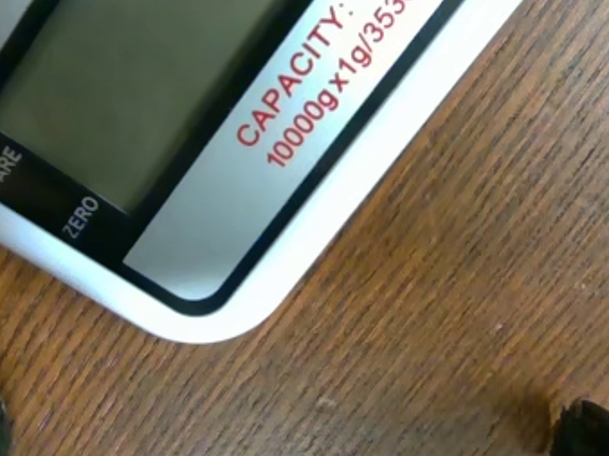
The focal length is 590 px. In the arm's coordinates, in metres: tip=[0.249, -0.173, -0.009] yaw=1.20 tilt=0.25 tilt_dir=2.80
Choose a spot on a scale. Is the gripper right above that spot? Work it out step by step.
Scale: pixel (143, 72)
Going straight down, the gripper lands at: (286, 414)
Offset right in the picture ≈ -0.017 m
Offset up in the picture ≈ 0.056 m
Picture right, in the arm's axes = (cos(yaw), sin(yaw)) = (cos(1.20), sin(1.20)) = (0.362, 0.932)
Picture up, in the arm's axes = (-sin(yaw), cos(yaw)) = (-0.932, 0.362)
Move = offset right · picture right + offset up · picture up = -0.017 · (0.362, 0.932) + 0.056 · (-0.932, 0.362) = (-0.058, 0.004) m
Goal = tip + move = (0.249, -0.173) + (-0.058, 0.004) = (0.191, -0.169) m
Distance to move = √((-0.058)² + 0.004²) = 0.058 m
Lined up (within 0.02 m)? 0.058 ≥ 0.02, so no
